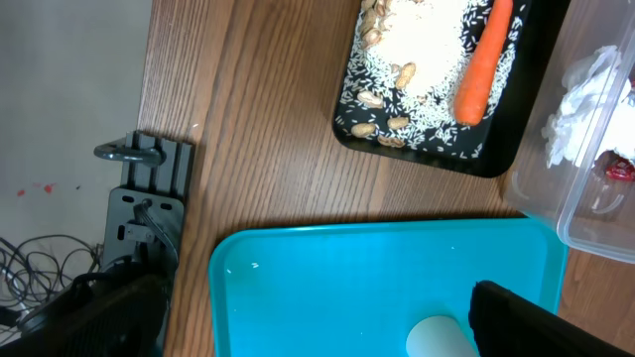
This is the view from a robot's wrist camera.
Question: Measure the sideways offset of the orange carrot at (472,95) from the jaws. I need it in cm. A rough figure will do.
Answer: Best guess: 15 cm to the right.

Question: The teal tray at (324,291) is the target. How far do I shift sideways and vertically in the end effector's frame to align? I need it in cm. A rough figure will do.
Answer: Go 1 cm to the right and 21 cm down.

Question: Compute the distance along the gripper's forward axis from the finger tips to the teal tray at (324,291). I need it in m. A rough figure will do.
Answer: 0.21 m along the approach axis.

